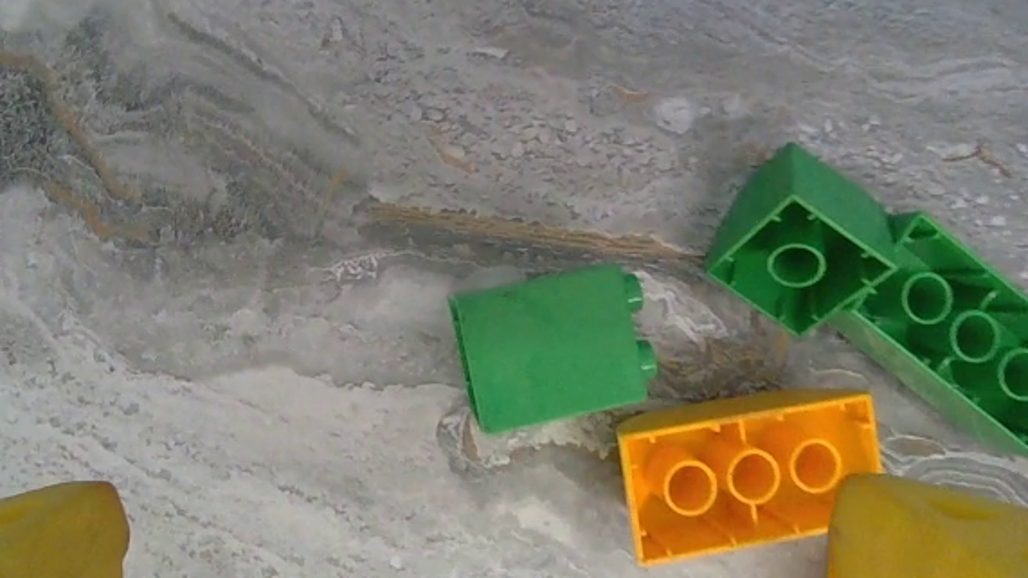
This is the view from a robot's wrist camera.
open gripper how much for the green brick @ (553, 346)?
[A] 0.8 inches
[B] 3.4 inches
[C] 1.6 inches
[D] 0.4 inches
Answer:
[C]
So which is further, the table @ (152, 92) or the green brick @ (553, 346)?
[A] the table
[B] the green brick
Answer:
[A]
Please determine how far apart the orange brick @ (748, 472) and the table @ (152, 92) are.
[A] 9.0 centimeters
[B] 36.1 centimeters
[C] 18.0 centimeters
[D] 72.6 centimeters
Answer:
[C]
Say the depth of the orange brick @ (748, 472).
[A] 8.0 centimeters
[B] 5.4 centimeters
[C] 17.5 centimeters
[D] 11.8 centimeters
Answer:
[C]
